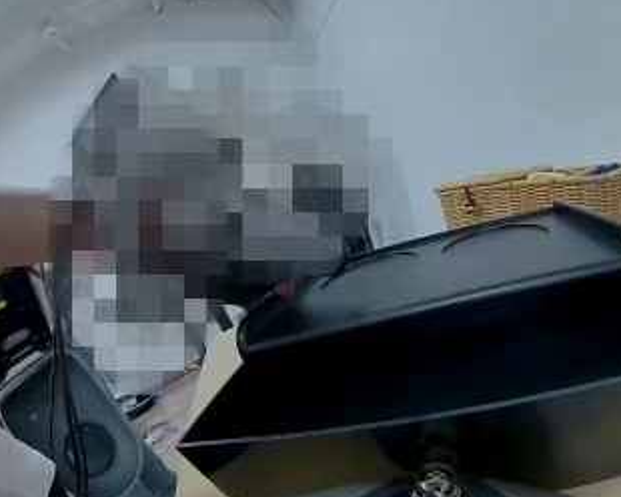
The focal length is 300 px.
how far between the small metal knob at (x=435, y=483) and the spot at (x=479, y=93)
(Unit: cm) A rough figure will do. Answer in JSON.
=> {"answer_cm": 127}
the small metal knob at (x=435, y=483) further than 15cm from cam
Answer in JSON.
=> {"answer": false}
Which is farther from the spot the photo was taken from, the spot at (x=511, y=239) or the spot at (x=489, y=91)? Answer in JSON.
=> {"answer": "spot at (x=489, y=91)"}
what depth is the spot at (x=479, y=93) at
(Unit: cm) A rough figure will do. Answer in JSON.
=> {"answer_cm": 100}
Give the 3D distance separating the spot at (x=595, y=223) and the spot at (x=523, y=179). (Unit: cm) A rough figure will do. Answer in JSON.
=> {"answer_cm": 25}
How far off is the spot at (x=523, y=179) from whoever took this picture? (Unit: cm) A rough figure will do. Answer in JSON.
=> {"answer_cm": 35}
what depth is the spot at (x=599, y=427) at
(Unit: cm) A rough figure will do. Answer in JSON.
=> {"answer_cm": 6}
